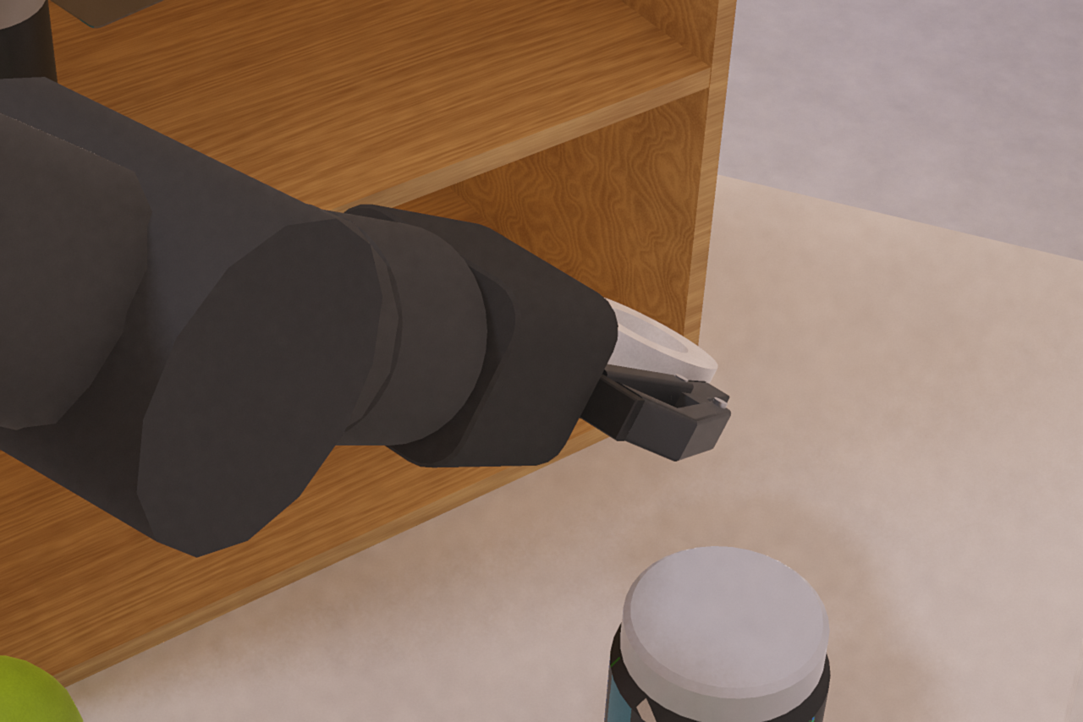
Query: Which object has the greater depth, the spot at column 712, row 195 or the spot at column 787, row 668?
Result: the spot at column 712, row 195
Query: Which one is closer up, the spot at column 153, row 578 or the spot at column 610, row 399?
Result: the spot at column 610, row 399
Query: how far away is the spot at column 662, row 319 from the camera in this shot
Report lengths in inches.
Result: 34.9 inches
